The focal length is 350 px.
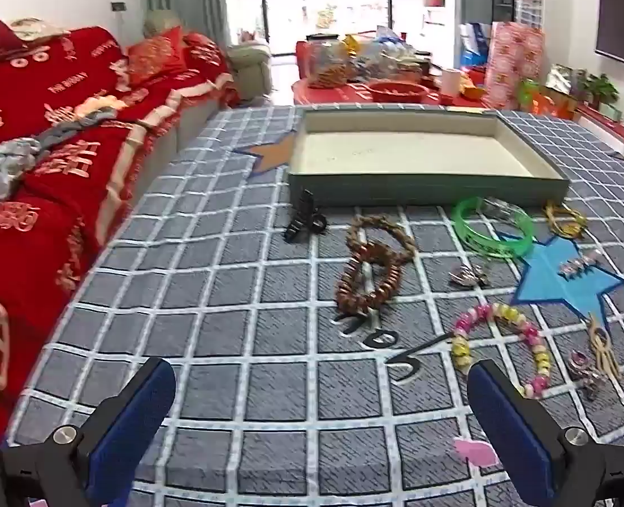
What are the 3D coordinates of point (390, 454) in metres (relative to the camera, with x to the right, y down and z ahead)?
(0.038, 0.097, 0.146)

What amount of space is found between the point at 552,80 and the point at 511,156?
2.609 metres

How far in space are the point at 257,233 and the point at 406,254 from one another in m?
0.126

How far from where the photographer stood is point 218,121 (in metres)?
0.570

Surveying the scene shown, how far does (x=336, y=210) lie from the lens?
1.040ft

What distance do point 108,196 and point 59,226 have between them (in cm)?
23.4

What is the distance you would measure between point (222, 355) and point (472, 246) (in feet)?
0.676

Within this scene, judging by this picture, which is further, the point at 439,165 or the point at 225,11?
the point at 225,11

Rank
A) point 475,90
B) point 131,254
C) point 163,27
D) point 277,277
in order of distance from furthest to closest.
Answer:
point 163,27 > point 475,90 > point 131,254 > point 277,277

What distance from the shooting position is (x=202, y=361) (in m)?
0.199

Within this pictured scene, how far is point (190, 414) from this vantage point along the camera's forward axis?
0.559ft

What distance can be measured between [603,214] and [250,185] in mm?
403

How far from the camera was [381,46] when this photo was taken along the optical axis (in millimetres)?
1264

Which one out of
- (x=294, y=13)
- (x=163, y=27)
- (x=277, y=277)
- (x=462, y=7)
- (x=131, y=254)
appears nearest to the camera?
(x=277, y=277)

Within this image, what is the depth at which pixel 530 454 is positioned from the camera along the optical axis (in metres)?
0.059

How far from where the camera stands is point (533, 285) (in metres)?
0.224

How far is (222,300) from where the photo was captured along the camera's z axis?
239 millimetres

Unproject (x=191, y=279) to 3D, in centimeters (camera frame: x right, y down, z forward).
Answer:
(-9.3, 2.0, 25.9)

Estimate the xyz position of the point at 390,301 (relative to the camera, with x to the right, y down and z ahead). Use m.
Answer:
(0.052, 0.032, 0.227)

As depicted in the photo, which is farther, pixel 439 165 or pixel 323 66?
pixel 323 66

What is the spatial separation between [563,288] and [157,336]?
301mm

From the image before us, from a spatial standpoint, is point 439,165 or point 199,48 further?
point 199,48

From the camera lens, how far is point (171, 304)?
240mm
